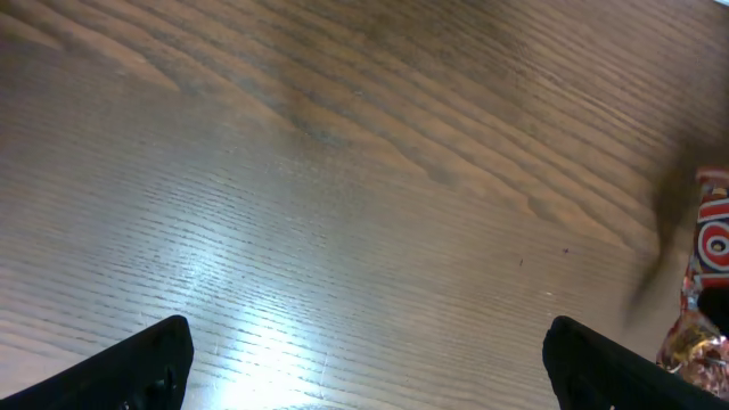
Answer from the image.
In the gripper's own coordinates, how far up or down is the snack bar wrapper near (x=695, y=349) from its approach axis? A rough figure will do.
127 mm down.
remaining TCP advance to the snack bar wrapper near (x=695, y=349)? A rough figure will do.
Roughly 113 mm.
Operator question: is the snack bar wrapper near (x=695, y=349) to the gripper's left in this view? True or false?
False.
